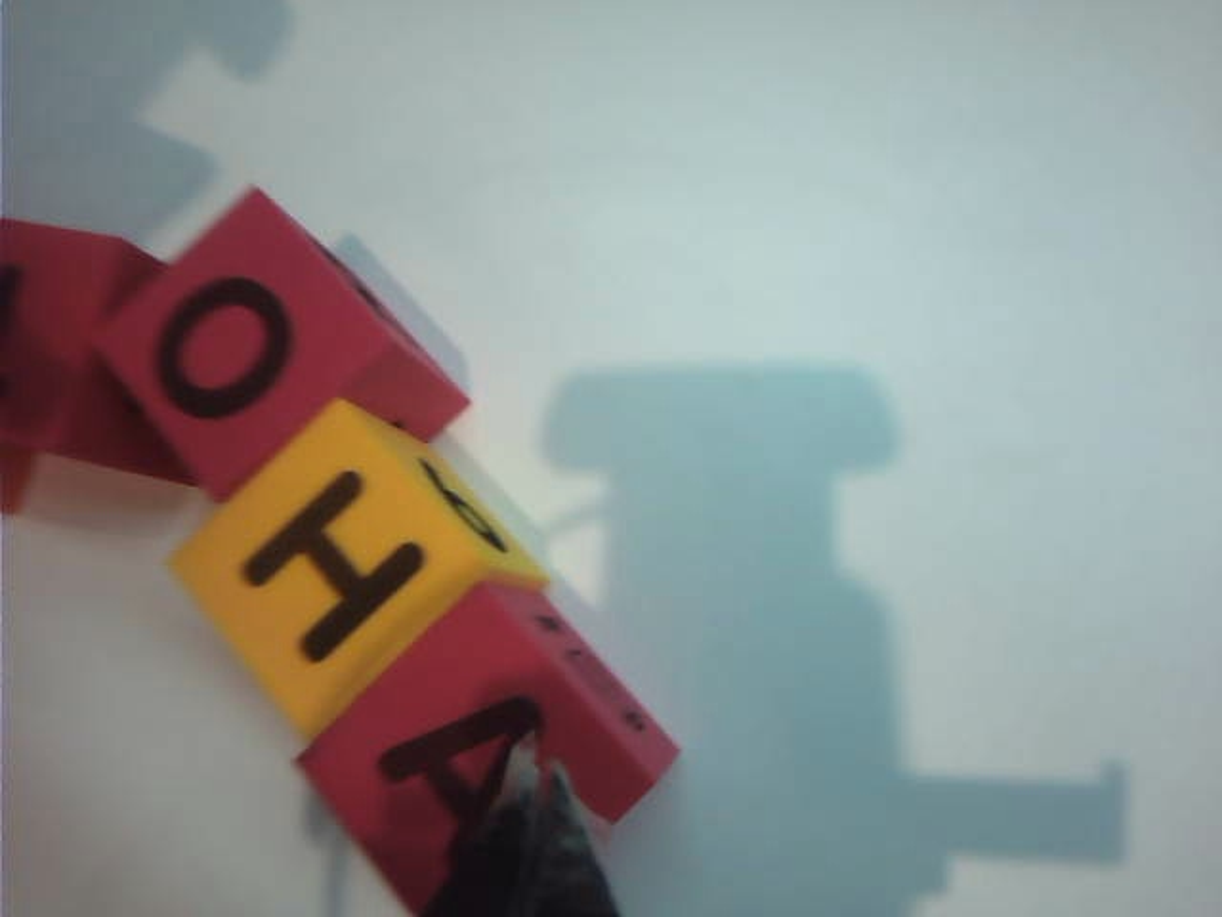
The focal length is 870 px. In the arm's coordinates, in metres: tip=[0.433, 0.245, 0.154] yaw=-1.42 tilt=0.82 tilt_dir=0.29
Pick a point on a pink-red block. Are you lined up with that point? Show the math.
Pink-red block: pixel (256, 329)
Spot straight below the gripper: (628, 752)
Gap right in the image ≈ -0.080 m
Gap up in the image ≈ 0.084 m
Image right, in the arm's axes = (cos(yaw), sin(yaw)) = (cos(-1.42), sin(-1.42)) = (0.150, -0.989)
Image up, in the arm's axes = (-sin(yaw), cos(yaw)) = (0.989, 0.150)
Move = gap right × image right + gap up × image up = -0.080 × (0.150, -0.989) + 0.084 × (0.989, 0.150) = (0.071, 0.092) m
Target = tip + move = (0.433, 0.245) + (0.071, 0.092) = (0.504, 0.337) m
Distance to move = √(0.071² + 0.092²) = 0.116 m
Lined up (within 0.02 m)? 0.116 ≥ 0.02, so no
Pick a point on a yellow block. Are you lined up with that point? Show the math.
Yellow block: pixel (358, 535)
Spot straight below the gripper: (628, 752)
Gap right in the image ≈ -0.055 m
Gap up in the image ≈ 0.040 m
Image right, in the arm's axes = (cos(yaw), sin(yaw)) = (cos(-1.42), sin(-1.42)) = (0.150, -0.989)
Image up, in the arm's axes = (-sin(yaw), cos(yaw)) = (0.989, 0.150)
Move = gap right × image right + gap up × image up = -0.055 × (0.150, -0.989) + 0.040 × (0.989, 0.150) = (0.031, 0.060) m
Target = tip + move = (0.433, 0.245) + (0.031, 0.060) = (0.464, 0.305) m
Distance to move = √(0.031² + 0.060²) = 0.068 m
Lined up (within 0.02 m)? 0.068 ≥ 0.02, so no
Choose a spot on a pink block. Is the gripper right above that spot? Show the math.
Pink block: pixel (65, 277)
Spot straight below the gripper: (628, 752)
Gap right in the image ≈ -0.129 m
Gap up in the image ≈ 0.098 m
Image right, in the arm's axes = (cos(yaw), sin(yaw)) = (cos(-1.42), sin(-1.42)) = (0.150, -0.989)
Image up, in the arm's axes = (-sin(yaw), cos(yaw)) = (0.989, 0.150)
Move = gap right × image right + gap up × image up = -0.129 × (0.150, -0.989) + 0.098 × (0.989, 0.150) = (0.078, 0.142) m
Target = tip + move = (0.433, 0.245) + (0.078, 0.142) = (0.511, 0.387) m
Distance to move = √(0.078² + 0.142²) = 0.162 m
Lined up (within 0.02 m)? 0.162 ≥ 0.02, so no
